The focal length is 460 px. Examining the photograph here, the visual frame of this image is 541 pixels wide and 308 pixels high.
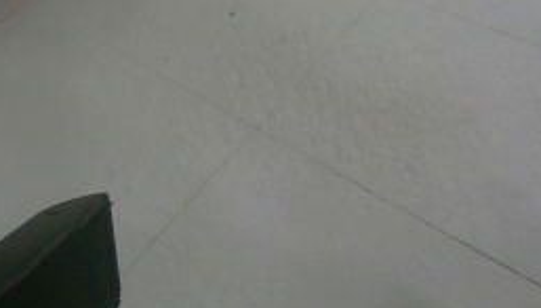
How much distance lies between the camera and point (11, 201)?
176 millimetres

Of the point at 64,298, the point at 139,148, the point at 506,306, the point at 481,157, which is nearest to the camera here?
the point at 64,298

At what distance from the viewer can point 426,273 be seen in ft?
0.459

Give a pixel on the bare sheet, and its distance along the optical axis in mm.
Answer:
[358,119], 175 mm

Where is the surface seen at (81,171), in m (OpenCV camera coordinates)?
(-0.072, 0.007, 0.179)

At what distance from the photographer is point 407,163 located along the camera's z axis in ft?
0.531

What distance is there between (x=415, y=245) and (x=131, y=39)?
15.5 centimetres

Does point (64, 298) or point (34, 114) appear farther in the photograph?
point (34, 114)

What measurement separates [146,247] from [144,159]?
1.45 inches

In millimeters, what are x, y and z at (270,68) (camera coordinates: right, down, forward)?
(0, -36, 195)

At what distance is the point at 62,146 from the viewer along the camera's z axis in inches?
7.37

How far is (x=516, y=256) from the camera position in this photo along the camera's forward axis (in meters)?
0.139

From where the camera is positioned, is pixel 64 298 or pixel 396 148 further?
pixel 396 148

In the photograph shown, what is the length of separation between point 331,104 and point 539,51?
88 millimetres

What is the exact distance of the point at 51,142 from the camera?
0.189m

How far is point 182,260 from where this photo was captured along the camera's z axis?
0.505 feet

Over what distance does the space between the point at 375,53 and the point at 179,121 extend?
3.37 inches

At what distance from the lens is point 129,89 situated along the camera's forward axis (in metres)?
0.199
